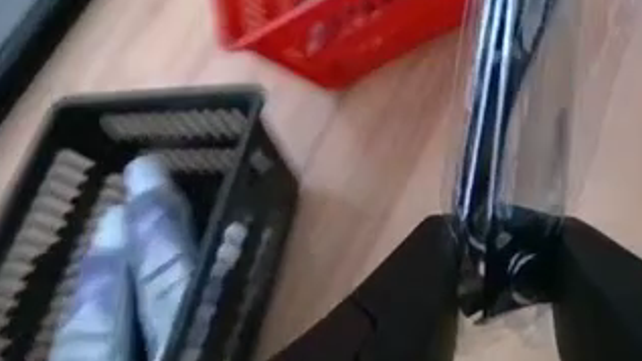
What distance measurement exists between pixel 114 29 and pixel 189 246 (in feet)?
0.623

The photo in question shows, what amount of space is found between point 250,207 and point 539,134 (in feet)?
0.518

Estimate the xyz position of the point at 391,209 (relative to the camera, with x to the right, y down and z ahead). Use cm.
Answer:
(2.8, 1.1, 25.0)

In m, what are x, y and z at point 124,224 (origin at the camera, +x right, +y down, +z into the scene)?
(-0.078, 0.017, 0.290)

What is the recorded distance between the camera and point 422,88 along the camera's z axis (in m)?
0.268

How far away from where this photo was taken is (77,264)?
29.8 centimetres

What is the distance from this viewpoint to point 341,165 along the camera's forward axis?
27.3cm

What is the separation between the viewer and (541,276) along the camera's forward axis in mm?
96

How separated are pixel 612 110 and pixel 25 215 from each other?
232 millimetres

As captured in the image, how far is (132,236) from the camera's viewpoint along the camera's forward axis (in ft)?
0.933

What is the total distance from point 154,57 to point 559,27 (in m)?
0.315

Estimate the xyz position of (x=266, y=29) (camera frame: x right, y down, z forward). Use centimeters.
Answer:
(-1.9, -5.6, 24.6)

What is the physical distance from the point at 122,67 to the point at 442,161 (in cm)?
21.7

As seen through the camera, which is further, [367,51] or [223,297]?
[367,51]

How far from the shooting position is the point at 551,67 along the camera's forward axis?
0.303 feet

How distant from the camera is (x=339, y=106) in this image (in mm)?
288

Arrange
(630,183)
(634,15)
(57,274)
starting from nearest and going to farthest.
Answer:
(630,183) < (634,15) < (57,274)

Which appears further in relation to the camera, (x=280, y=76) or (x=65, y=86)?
(x=65, y=86)

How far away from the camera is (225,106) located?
0.251m

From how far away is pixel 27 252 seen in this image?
0.940 ft

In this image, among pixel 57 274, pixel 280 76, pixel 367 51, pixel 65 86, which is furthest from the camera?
pixel 65 86

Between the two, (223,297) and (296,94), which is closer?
(223,297)

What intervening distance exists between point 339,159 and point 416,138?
0.035m
